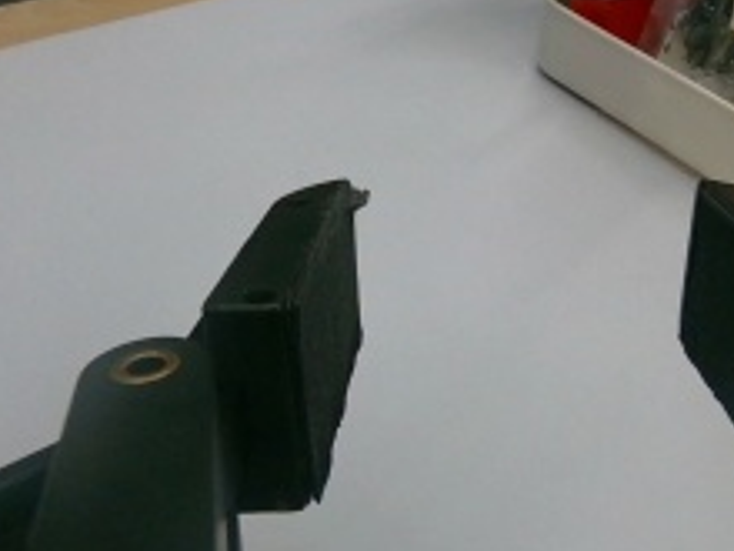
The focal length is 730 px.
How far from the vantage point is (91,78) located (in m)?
0.387

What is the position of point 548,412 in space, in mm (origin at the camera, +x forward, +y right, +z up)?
(268, 69, -52)

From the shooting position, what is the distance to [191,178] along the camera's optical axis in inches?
13.45

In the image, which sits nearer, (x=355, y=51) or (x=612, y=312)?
(x=612, y=312)

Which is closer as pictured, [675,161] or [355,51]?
[675,161]

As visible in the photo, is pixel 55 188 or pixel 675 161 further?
pixel 675 161

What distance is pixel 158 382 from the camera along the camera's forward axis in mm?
77

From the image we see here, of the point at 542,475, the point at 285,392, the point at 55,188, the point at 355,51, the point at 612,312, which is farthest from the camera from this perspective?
the point at 355,51

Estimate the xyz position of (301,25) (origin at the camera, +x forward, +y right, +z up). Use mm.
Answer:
(447, -38, 151)

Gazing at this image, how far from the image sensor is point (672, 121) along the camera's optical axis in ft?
1.209

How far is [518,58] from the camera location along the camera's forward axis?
0.446 m

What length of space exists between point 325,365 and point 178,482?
1.19 inches

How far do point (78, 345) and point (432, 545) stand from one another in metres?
0.143

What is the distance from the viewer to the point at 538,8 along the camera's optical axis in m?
0.498

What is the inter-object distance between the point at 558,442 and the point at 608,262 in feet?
0.343

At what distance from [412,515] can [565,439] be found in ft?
0.214

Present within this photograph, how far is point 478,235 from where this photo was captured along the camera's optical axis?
33.2cm

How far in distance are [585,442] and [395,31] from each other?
11.59 inches

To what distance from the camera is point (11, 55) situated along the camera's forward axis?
15.50 inches

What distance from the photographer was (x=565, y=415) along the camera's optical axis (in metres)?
0.267

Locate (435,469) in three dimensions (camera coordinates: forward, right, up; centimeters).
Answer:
(24.9, 2.4, -6.7)

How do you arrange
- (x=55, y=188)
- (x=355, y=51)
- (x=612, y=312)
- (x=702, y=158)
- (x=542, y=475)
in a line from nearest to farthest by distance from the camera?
(x=542, y=475) → (x=612, y=312) → (x=55, y=188) → (x=702, y=158) → (x=355, y=51)

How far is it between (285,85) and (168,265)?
0.470 feet
